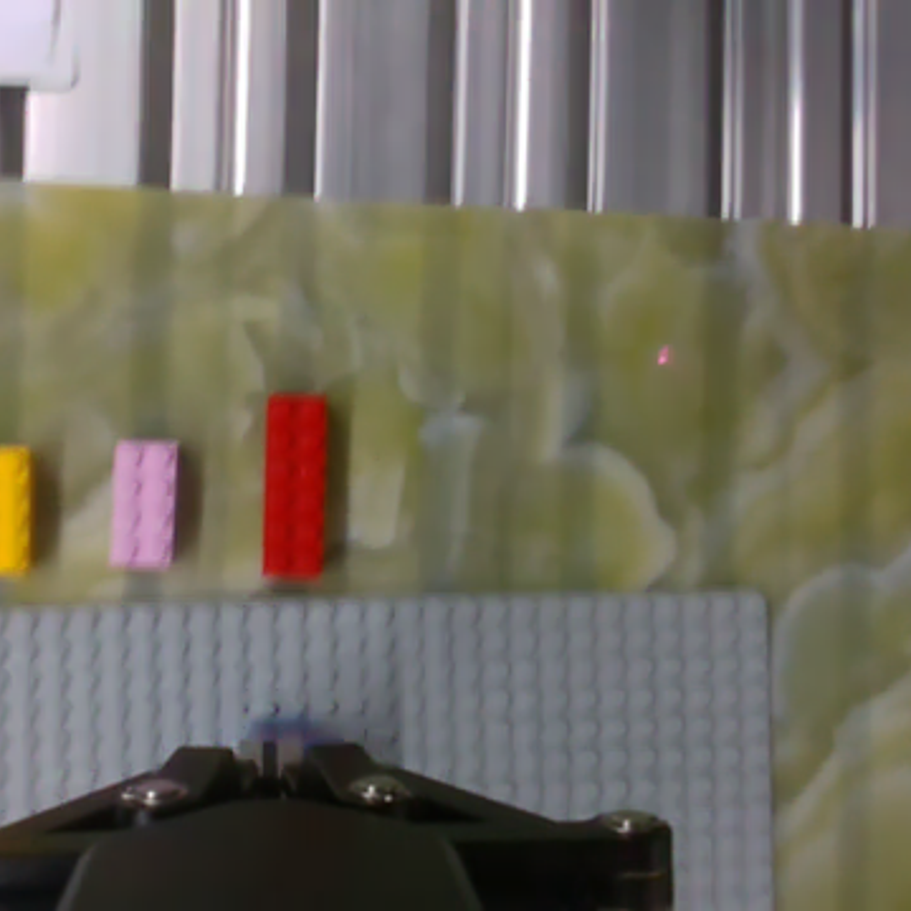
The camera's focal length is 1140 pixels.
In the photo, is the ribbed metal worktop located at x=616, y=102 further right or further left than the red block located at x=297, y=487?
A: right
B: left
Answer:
A
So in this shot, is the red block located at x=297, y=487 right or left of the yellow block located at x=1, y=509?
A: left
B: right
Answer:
B
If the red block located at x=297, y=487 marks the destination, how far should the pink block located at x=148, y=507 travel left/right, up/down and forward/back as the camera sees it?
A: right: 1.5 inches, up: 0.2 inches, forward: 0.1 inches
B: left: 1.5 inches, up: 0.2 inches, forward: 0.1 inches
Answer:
A
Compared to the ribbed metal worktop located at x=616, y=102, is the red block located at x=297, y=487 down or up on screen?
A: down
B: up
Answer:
A
